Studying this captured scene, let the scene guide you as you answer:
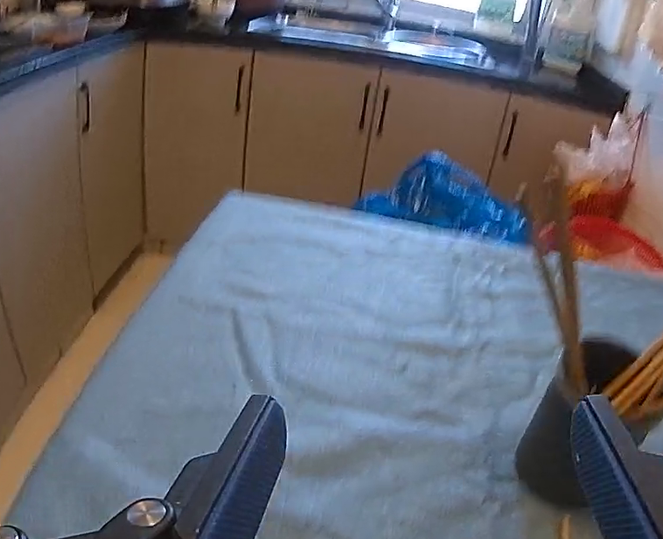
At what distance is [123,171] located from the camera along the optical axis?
1.57m

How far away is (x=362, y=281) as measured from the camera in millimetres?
551

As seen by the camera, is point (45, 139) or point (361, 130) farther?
point (361, 130)

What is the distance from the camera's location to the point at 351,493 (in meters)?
0.33

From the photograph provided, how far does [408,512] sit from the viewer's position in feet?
1.06

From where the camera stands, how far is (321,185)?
1630 mm

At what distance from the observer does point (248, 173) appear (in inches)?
65.00

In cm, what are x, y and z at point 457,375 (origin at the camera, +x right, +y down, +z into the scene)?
(10.5, 9.1, 44.4)

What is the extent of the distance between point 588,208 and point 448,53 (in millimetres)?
644

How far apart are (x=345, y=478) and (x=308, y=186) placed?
135.7 centimetres

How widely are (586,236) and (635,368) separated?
2.600 ft

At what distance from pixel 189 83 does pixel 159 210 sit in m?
0.46

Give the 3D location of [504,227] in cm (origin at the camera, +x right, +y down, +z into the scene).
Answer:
(28.0, -6.8, 84.3)

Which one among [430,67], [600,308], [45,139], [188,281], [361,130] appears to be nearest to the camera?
[188,281]

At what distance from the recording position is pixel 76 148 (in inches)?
49.96

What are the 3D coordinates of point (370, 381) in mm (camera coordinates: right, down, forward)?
(30, 91, 428)

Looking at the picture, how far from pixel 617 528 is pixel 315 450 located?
303 mm

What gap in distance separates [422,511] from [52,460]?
0.25m

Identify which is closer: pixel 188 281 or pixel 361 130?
pixel 188 281

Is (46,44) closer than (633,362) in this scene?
No

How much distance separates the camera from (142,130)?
1.63 meters

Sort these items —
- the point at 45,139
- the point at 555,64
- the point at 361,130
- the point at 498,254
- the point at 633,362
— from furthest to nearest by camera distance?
the point at 555,64
the point at 361,130
the point at 45,139
the point at 498,254
the point at 633,362

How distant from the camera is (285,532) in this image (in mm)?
304
